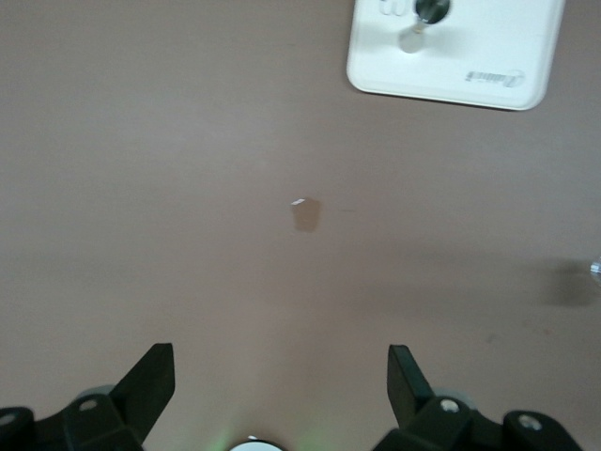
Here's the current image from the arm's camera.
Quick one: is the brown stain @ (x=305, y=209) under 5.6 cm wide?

yes

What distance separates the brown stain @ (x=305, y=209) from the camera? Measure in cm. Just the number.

61.8

